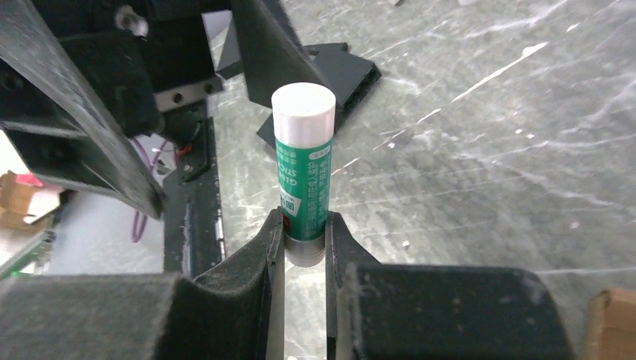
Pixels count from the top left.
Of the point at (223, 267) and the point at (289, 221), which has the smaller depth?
point at (223, 267)
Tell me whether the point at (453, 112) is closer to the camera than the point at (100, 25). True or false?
False
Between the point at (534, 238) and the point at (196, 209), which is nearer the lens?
point at (534, 238)
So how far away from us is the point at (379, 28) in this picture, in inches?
17.7
